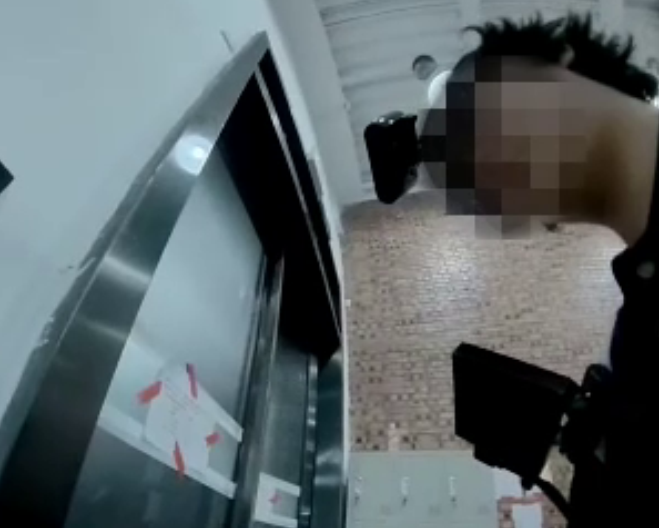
I'd like to know which is nearer the camera: the spot at (289, 76) or the spot at (387, 249).
the spot at (289, 76)
What's the distance to the spot at (500, 280) from the camera position? Roughly is fine.
3.6 meters
Quick one: the spot at (247, 404) or the spot at (305, 493), which is farther out from the camera?
the spot at (305, 493)
Kindly provide the distance between the spot at (518, 267) and the spot at (289, 76). Roughly is fine.
3.1 meters
